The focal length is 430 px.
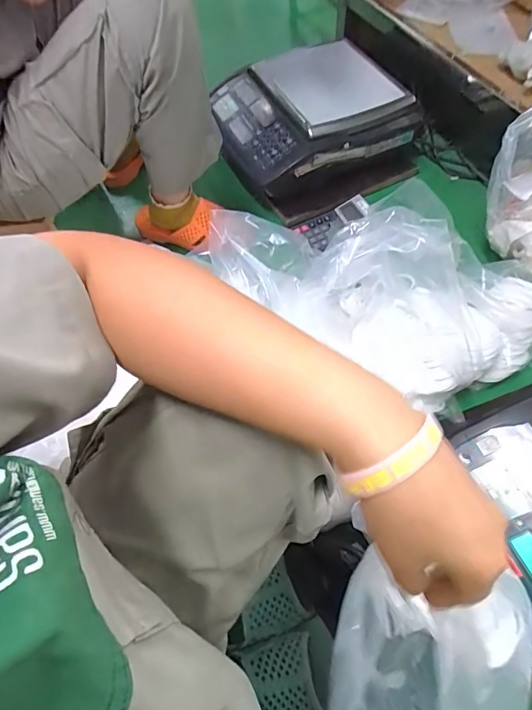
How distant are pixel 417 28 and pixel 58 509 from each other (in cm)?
116.8

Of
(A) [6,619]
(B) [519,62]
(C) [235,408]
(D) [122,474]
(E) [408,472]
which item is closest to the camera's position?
(A) [6,619]

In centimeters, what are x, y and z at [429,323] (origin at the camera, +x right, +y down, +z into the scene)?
(24.3, -4.7, 64.4)

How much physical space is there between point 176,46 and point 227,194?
32.1cm

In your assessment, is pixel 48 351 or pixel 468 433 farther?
pixel 468 433

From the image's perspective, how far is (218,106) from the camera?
3.123ft

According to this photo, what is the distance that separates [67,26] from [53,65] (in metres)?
0.047

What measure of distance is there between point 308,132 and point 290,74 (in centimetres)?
23.9

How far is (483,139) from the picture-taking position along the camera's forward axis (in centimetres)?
98.4

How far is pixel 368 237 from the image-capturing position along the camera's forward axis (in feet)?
1.647

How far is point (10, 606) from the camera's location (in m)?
0.148

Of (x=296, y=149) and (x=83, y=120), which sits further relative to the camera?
(x=296, y=149)

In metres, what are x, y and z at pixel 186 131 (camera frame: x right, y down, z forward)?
(-0.125, -0.349, 0.667)

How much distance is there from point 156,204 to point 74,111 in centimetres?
24.1

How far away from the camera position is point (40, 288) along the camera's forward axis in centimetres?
21.4

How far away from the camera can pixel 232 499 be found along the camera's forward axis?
279mm

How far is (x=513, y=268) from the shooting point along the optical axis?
0.714 metres

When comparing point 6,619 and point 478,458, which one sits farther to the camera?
point 478,458

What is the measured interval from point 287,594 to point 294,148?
29.78 inches

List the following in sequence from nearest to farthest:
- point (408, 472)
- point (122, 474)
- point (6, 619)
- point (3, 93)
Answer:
point (6, 619), point (408, 472), point (122, 474), point (3, 93)

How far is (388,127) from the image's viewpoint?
86.3 cm

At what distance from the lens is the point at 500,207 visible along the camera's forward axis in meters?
0.742

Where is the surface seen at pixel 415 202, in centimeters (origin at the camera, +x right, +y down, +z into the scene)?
(23.5, -24.0, 67.7)
